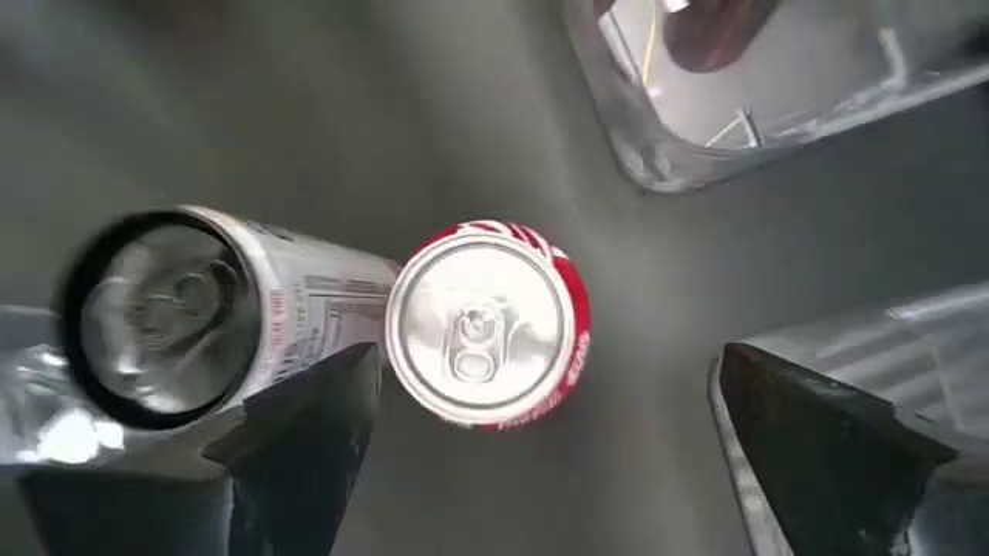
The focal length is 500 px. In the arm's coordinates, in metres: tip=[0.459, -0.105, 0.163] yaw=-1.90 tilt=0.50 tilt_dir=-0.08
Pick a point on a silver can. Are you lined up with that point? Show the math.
Silver can: at (186, 332)
Spot straight below the gripper: (554, 362)
Gap right in the picture ≈ -0.090 m
Gap up in the picture ≈ 0.006 m
Picture right, in the arm's axes = (cos(yaw), sin(yaw)) = (cos(-1.90), sin(-1.90)) = (-0.323, -0.946)
Picture up, in the arm's axes = (-sin(yaw), cos(yaw)) = (0.946, -0.323)
Move = gap right · picture right + gap up · picture up = -0.090 · (-0.323, -0.946) + 0.006 · (0.946, -0.323) = (0.035, 0.083) m
New position = tip + move = (0.459, -0.105) + (0.035, 0.083) = (0.494, -0.022) m
Distance to move = √(0.035² + 0.083²) = 0.090 m
Lined up (within 0.02 m)? 0.090 ≥ 0.02, so no
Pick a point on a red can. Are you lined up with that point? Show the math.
Red can: at (487, 325)
Spot straight below the gripper: (554, 362)
Gap right in the picture ≈ -0.018 m
Gap up in the picture ≈ 0.010 m
Picture right, in the arm's axes = (cos(yaw), sin(yaw)) = (cos(-1.90), sin(-1.90)) = (-0.323, -0.946)
Picture up, in the arm's axes = (-sin(yaw), cos(yaw)) = (0.946, -0.323)
Move = gap right · picture right + gap up · picture up = -0.018 · (-0.323, -0.946) + 0.010 · (0.946, -0.323) = (0.015, 0.014) m
New position = tip + move = (0.459, -0.105) + (0.015, 0.014) = (0.474, -0.091) m
Distance to move = √(0.015² + 0.014²) = 0.021 m
Lined up (within 0.02 m)? 0.021 ≥ 0.02, so no
